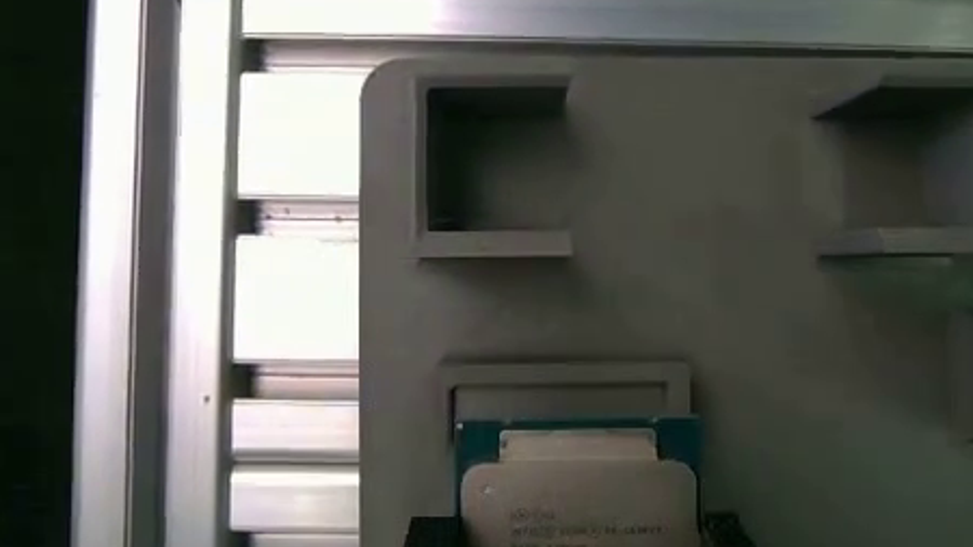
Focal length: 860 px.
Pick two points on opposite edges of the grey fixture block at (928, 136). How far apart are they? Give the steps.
Actual span ~ 3.6 cm
Edges: (925, 72), (934, 253)
Span in pixels = sqrt((934 - 925)**2 + (253 - 72)**2) = 181 px
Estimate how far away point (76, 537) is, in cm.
20.5
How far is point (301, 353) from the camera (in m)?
0.21
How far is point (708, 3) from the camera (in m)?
0.21
